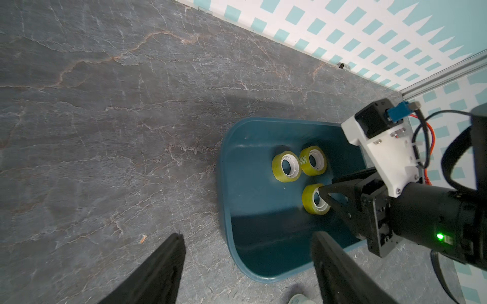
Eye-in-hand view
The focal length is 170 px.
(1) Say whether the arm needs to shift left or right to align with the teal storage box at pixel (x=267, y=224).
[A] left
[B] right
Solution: B
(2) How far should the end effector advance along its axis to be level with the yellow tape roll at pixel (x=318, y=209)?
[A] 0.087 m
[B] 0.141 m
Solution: B
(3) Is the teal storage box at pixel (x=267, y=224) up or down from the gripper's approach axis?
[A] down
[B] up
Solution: A
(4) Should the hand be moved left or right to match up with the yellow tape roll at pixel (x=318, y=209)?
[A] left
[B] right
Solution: B
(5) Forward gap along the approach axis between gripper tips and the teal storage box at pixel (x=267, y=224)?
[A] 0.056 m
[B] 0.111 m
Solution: B
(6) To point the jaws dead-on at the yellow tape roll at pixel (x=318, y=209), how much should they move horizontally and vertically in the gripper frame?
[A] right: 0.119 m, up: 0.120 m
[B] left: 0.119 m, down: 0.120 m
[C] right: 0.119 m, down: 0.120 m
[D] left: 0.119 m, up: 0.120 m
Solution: C
